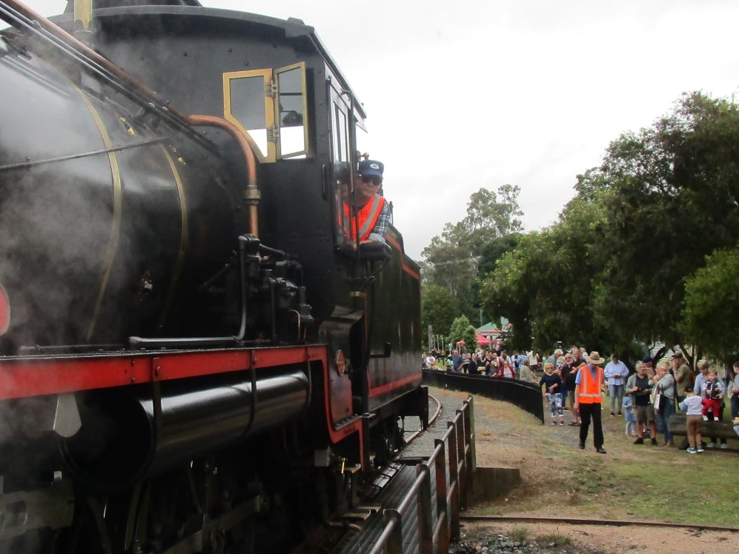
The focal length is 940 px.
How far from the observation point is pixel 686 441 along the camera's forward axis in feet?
50.3

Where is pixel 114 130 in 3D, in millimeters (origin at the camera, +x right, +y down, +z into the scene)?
(-1088, -625, 3894)

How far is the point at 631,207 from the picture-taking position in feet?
77.6

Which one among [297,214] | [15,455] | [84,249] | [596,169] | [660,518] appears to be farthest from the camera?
[596,169]

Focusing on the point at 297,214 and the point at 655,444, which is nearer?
the point at 297,214

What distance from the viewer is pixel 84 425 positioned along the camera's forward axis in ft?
10.1

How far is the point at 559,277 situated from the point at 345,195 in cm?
3197

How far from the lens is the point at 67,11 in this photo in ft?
19.9

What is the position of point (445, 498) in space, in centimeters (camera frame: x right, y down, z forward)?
(49, 147, 631)

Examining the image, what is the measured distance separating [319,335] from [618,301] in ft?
65.7

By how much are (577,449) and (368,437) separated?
7231 mm

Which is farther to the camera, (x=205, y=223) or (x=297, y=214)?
(x=297, y=214)

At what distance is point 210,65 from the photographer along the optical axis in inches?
243

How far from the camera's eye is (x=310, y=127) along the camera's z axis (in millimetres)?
5897

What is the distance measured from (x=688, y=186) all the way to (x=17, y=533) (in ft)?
72.9

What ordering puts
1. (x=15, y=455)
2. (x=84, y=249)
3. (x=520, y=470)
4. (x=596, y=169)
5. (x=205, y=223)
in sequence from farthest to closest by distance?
(x=596, y=169) → (x=520, y=470) → (x=205, y=223) → (x=84, y=249) → (x=15, y=455)

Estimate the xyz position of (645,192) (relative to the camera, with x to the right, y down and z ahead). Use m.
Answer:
(6.82, -2.12, 23.95)

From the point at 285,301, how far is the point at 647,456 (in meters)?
9.89

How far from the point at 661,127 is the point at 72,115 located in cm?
2208

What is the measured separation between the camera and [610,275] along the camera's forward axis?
2479 cm

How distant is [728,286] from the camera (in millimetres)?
15757

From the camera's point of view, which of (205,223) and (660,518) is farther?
(660,518)

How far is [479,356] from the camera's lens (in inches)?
1777
